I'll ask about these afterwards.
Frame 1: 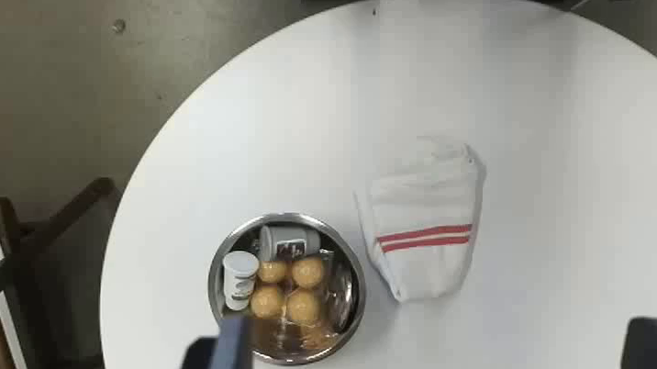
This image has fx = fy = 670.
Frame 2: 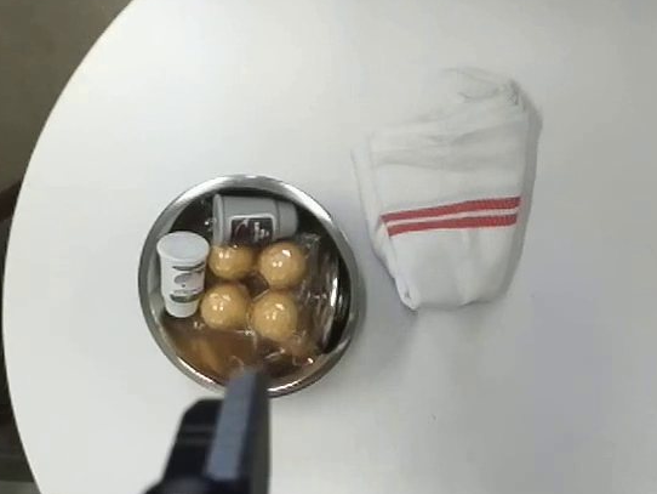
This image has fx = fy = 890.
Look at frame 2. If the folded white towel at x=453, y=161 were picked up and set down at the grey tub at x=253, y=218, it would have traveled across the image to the left.
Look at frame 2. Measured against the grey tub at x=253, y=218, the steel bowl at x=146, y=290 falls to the left in the image.
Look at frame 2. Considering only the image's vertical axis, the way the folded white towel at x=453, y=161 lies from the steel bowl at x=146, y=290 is up.
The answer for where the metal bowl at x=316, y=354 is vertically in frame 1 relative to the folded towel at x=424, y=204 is down.
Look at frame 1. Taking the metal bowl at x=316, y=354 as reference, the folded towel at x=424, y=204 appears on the right side in the photo.
